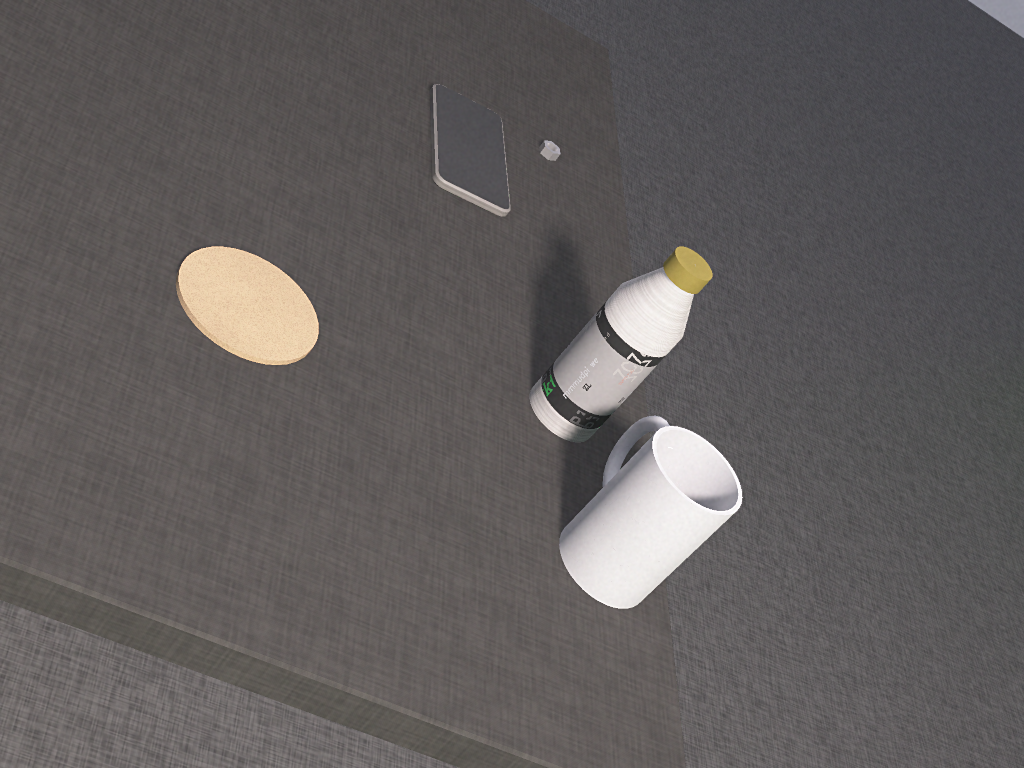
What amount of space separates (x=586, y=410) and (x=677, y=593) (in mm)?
1163

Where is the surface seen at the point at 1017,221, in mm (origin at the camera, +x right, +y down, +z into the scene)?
(1435, -461, 4159)

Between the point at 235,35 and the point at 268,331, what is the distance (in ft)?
1.070

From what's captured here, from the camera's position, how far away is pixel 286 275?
951mm

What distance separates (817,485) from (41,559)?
1.985 metres

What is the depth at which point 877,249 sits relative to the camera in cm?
341.9

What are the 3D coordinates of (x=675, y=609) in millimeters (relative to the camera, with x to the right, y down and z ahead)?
(232, 320, 2079)

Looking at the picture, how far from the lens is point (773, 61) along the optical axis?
12.773ft

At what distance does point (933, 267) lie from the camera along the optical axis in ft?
11.632

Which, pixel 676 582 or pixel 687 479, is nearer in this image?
pixel 687 479

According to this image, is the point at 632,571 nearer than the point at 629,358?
Yes

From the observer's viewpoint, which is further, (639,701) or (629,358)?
(629,358)

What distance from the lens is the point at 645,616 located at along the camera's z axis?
93.2 centimetres

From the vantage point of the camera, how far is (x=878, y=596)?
2.407m

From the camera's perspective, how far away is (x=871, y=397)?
2.883m

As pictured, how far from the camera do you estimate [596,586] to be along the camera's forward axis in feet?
2.985

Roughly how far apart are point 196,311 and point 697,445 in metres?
0.318
